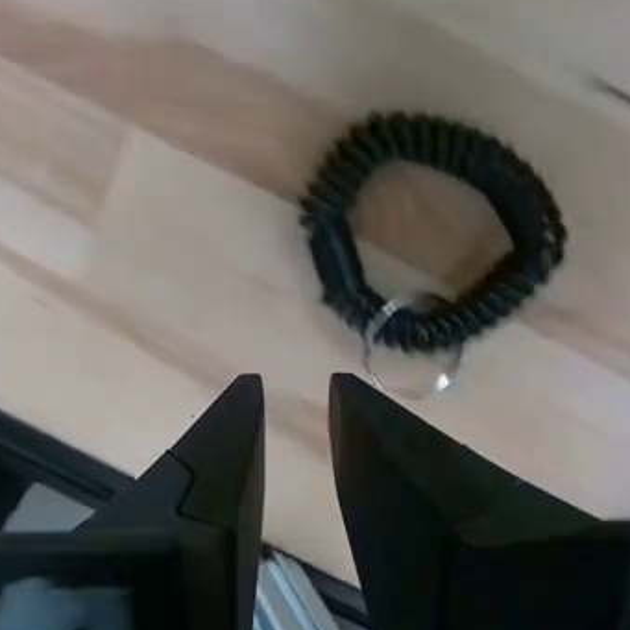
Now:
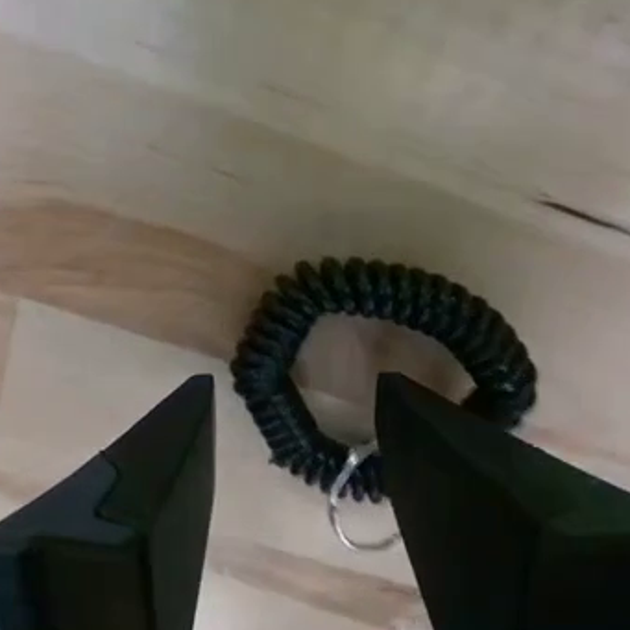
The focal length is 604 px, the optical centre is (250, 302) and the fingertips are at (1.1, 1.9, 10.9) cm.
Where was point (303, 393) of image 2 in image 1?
[357, 240]
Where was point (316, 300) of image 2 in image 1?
[383, 145]
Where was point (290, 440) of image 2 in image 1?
[340, 283]
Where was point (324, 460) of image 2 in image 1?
[365, 307]
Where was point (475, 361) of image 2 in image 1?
[513, 219]
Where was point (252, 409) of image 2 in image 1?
[311, 245]
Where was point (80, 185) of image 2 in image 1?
[199, 26]
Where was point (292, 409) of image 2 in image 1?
[345, 255]
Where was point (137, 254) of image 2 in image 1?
[235, 94]
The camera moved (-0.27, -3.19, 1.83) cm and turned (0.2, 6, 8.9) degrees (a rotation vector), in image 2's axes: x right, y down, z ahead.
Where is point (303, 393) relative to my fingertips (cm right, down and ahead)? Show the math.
Same point in image 1: (357, 240)
Lens distortion: small
With the camera's turn undone = (357, 240) rotated by (-0.2, -6, -8.9) degrees = (282, 232)
Parallax in y = 232 - 393 = -161 px
Pixels from centre = 232 - 302 = -70 px
Depth = (focal length * move down - pixels from centre * move ahead) / parallax = (604 * (-3.19) - (-70) * 1.83) / (-161) = (-1926.76 - (-128.1)) / (-161) = -1798.66 / (-161) = 11.2 cm
Right of the camera = (x - centre x) * depth / focal length = (303 - 250) * 11.2 / 604 = 1.0 cm
Down from the camera = (y - centre y) * depth / focal length = (393 - 302) * 11.2 / 604 = 1.7 cm
From the fingertips = (right, down, depth) - fingertips = (1.0, 1.7, 11.2) - (1.1, 1.9, 10.9) = (-0.1, -0.2, 0.3) cm
Between the fingers? yes
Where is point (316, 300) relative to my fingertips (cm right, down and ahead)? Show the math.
Same point in image 1: (383, 145)
Lens distortion: small
With the camera's turn undone = (383, 145) rotated by (-0.2, -6, -8.9) degrees = (293, 136)
Parallax in y = 136 - 300 = -164 px
Pixels from centre = 136 - 302 = -166 px
Depth = (focal length * move down - pixels from centre * move ahead) / parallax = (604 * (-3.19) - (-166) * 1.83) / (-164) = (-1926.76 - (-303.78)) / (-164) = -1622.98 / (-164) = 9.9 cm
Right of the camera = (x - centre x) * depth / focal length = (316 - 250) * 9.9 / 604 = 1.1 cm
Down from the camera = (y - centre y) * depth / focal length = (300 - 302) * 9.9 / 604 = 0.0 cm
From the fingertips = (right, down, depth) - fingertips = (1.1, 0.0, 9.9) - (1.1, 1.9, 10.9) = (0.0, -1.9, -1.0) cm
Between the fingers? no
